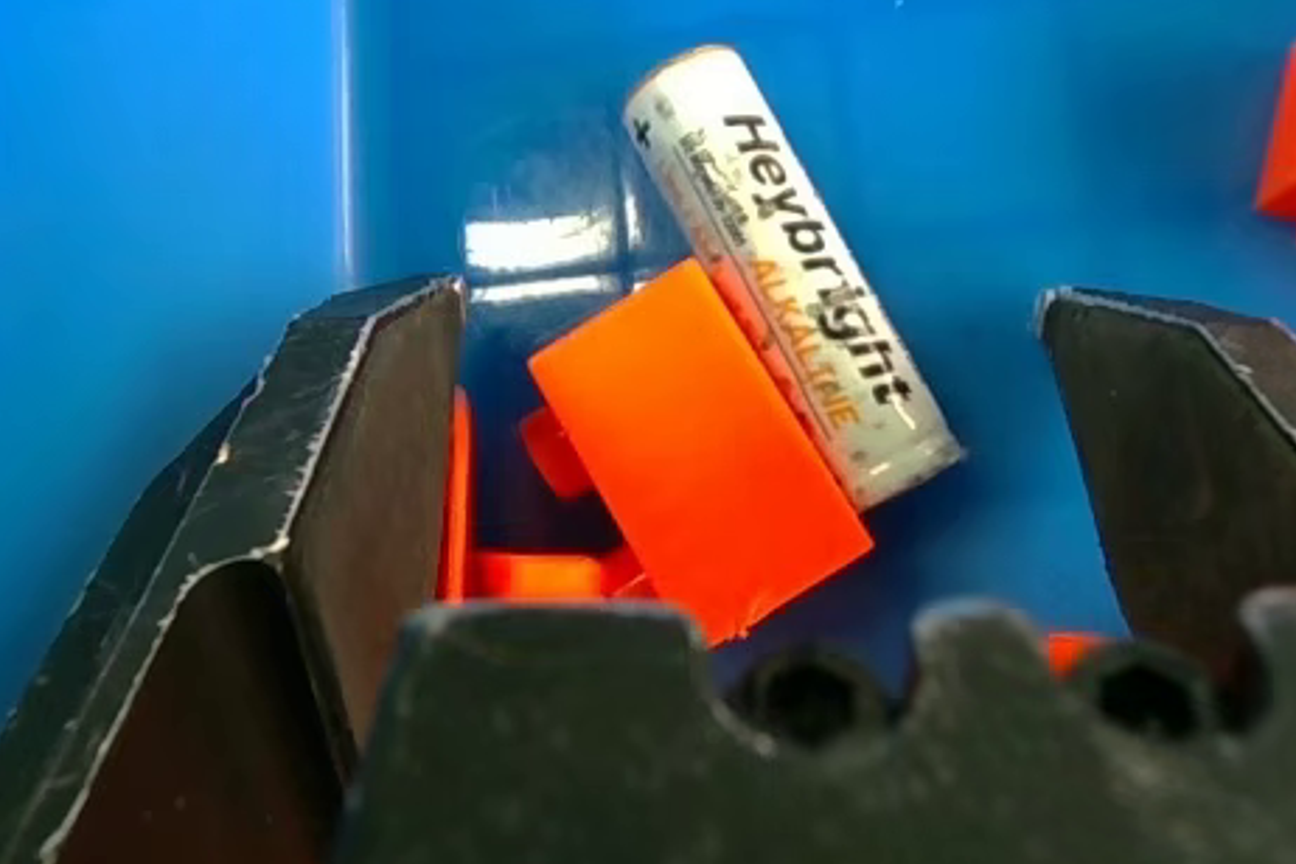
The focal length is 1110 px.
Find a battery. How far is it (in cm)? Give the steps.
Pixel: (795, 309)
Opposite edges: (667, 65), (906, 490)
Size in the image = √((906 - 667)² + (490 - 65)²) = 488 px
True size ≈ 5.3 cm
Distance from the camera = focal length × true size / size in the image = 1110 × 5.3 / 488 = 12.1 cm
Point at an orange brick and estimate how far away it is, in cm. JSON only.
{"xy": [697, 447], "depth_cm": 10.8}
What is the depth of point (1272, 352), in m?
0.076
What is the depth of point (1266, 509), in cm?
6.9
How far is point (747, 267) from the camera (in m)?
0.119
